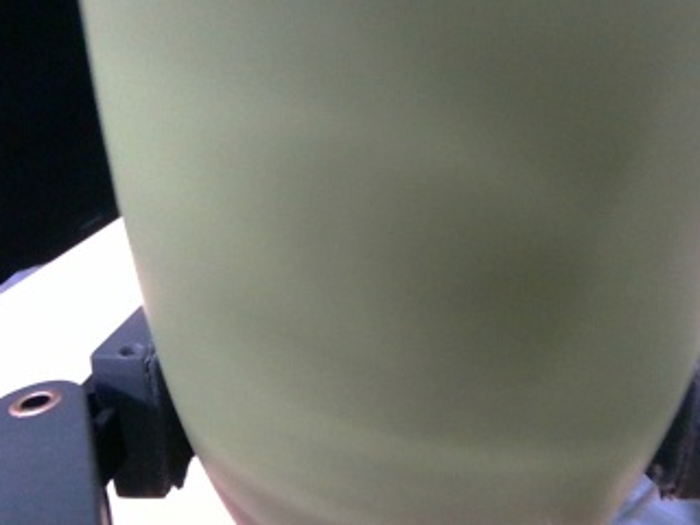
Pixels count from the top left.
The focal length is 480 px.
[request] Give the depth of the spot at (95, 344) relative to the camera.
[reply] 34.4 centimetres.
[request] Which of the spot at (171, 425) and the spot at (68, 307) is the camera farther from?
[reply] The spot at (68, 307).
[request] Tell me the distance from the viewpoint to the spot at (110, 386).
[reply] 7.0 centimetres.
[request] Tell which is farther away: the spot at (51, 434) or the spot at (68, 305).
[reply] The spot at (68, 305).
[request] Find the depth of the spot at (141, 440).
[reply] 7.3 centimetres.
